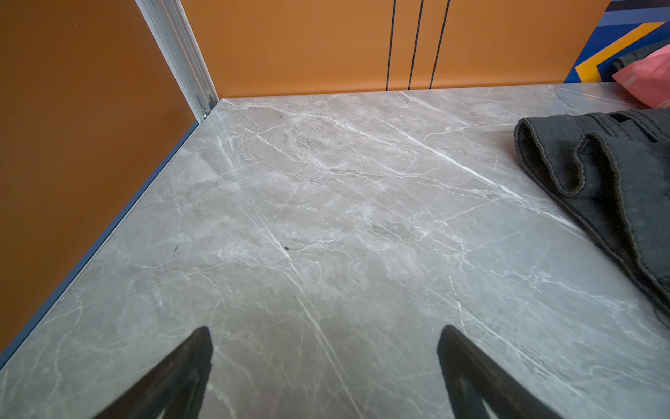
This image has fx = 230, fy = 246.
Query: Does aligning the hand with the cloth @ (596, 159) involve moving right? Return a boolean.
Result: true
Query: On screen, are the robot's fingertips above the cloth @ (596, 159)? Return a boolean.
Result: False.
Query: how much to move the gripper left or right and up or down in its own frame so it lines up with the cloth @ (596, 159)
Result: 21.7 cm to the right, 3.5 cm up.
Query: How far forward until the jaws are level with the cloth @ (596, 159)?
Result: Approximately 11.9 cm.
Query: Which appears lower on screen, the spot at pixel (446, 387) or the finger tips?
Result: The spot at pixel (446, 387).
